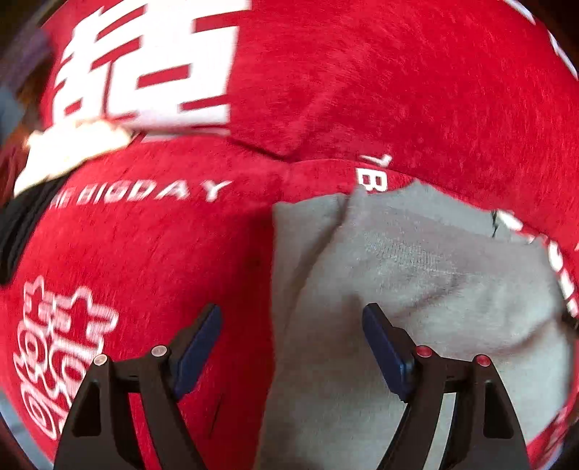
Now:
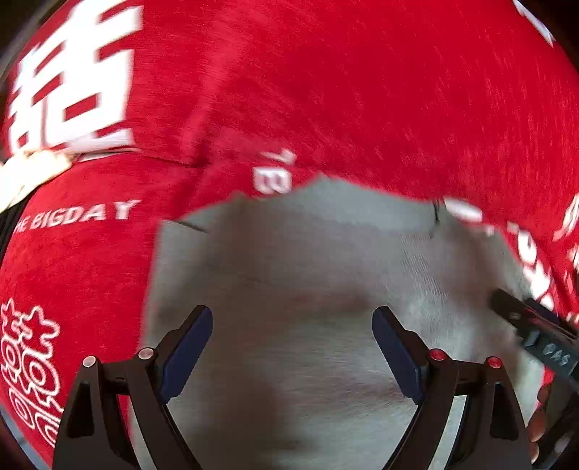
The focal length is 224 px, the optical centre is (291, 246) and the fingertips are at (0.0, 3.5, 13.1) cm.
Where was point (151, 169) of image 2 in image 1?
[239, 155]
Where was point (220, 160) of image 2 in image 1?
[322, 154]
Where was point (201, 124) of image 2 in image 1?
[314, 116]
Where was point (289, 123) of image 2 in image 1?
[397, 129]
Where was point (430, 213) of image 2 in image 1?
[489, 219]
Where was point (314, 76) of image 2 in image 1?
[424, 93]
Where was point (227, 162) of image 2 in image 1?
[327, 157]
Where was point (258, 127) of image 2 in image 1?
[368, 128]
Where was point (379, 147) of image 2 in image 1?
[463, 160]
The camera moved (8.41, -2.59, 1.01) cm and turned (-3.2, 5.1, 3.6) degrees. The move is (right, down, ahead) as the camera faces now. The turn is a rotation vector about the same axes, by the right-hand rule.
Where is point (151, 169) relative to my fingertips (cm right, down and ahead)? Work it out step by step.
In image 1: (239, 155)
Lens distortion: too large to triangulate
Estimated depth ≈ 21.1 cm
Right of the camera ≈ -16.2 cm
Down from the camera ≈ -9.0 cm
From the fingertips = (right, down, depth) - fingertips = (-16.2, -9.0, 21.1) - (0.0, 3.5, 13.1) = (-16.2, -12.5, 8.0) cm
If I closed now, would that point be between the fingertips? no
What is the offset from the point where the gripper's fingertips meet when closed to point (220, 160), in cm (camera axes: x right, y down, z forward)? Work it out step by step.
In image 1: (322, 154)
Lens distortion: too large to triangulate
Estimated depth ≈ 21.8 cm
Right of the camera ≈ -7.5 cm
Down from the camera ≈ -9.3 cm
From the fingertips = (right, down, depth) - fingertips = (-7.5, -9.3, 21.8) - (0.0, 3.5, 13.1) = (-7.5, -12.8, 8.7) cm
If I closed now, would that point be between the fingertips? no
